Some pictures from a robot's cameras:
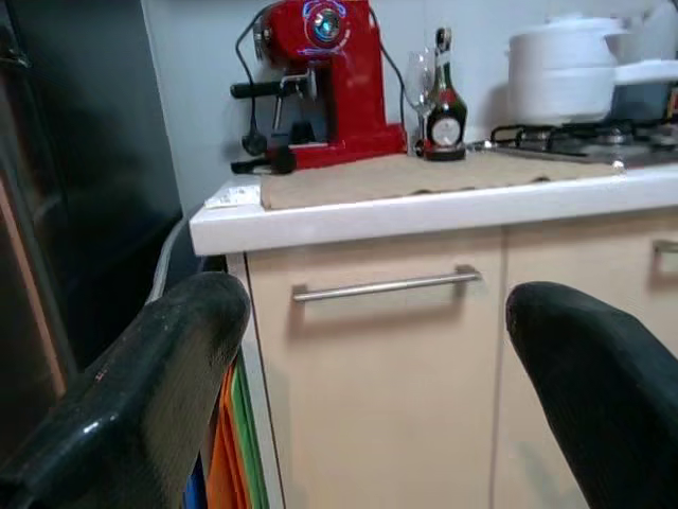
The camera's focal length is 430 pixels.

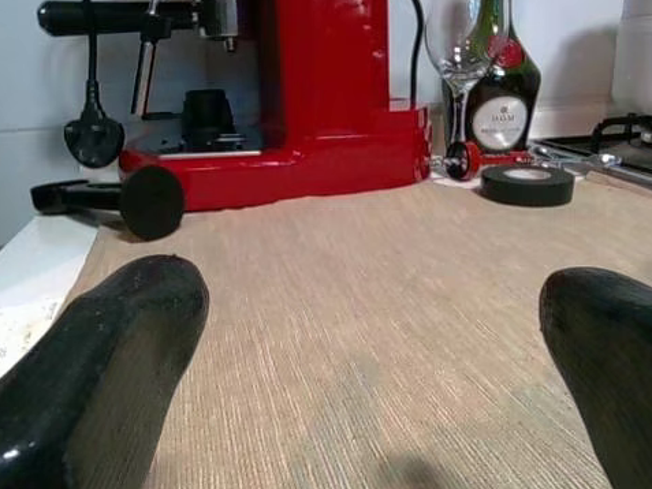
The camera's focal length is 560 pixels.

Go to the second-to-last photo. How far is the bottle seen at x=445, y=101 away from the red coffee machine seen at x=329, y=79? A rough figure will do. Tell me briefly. That's roughly 25 centimetres.
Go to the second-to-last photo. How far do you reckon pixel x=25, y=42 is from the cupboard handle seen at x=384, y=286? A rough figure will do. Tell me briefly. Approximately 40 centimetres.
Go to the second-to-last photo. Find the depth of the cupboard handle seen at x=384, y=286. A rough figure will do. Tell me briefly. It's about 46 centimetres away.
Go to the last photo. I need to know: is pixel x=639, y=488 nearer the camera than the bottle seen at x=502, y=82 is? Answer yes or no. Yes.
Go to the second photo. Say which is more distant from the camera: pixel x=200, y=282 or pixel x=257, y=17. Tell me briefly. Pixel x=257, y=17, by depth.
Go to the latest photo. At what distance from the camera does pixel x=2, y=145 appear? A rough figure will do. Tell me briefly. Close to 57 centimetres.
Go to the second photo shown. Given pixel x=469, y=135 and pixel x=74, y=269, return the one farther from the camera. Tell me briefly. I think pixel x=469, y=135.
